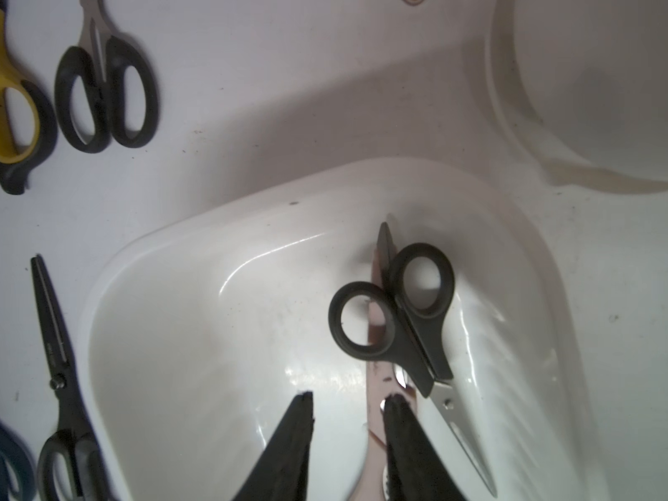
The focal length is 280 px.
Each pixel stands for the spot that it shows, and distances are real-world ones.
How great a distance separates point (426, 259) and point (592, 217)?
0.251 feet

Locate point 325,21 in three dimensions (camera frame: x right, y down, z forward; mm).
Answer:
(-4, -102, 134)

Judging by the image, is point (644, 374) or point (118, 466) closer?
point (118, 466)

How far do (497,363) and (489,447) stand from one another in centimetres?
4.5

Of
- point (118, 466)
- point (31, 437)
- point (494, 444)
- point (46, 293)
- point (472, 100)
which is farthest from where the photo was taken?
point (31, 437)

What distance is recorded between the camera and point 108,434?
103 mm

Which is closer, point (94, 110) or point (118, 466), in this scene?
point (118, 466)

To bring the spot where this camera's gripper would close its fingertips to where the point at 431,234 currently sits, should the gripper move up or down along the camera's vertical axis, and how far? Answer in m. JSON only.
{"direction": "up", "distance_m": 0.058}

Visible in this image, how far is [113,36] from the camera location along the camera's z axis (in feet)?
0.488

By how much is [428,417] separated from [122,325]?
15.3cm

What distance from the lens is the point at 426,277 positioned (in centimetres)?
14.4

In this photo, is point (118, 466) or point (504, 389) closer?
point (118, 466)

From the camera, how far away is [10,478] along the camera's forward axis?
211 millimetres

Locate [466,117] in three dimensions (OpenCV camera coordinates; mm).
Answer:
(62, -58, 130)

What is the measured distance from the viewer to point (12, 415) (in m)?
0.204

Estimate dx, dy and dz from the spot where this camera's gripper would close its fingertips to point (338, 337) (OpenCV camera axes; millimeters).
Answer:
(-1, -12, 37)

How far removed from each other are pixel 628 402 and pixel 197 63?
0.889ft

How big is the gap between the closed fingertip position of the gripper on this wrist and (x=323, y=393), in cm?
7.2

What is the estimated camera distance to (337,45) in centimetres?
13.5

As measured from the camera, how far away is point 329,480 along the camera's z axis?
0.554ft

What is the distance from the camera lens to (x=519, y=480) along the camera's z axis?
0.150 metres

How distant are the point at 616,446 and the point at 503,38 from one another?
0.640 feet

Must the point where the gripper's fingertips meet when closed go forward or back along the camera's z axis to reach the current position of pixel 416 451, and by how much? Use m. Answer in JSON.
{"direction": "back", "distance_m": 0.028}

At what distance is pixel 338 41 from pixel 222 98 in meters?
0.064

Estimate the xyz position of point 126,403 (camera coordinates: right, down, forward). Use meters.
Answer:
(-0.080, 0.055, 0.111)

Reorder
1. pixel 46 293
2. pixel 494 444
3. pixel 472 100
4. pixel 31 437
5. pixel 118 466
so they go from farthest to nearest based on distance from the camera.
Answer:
pixel 31 437 > pixel 46 293 > pixel 494 444 > pixel 472 100 > pixel 118 466

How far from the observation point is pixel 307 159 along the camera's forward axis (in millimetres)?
144
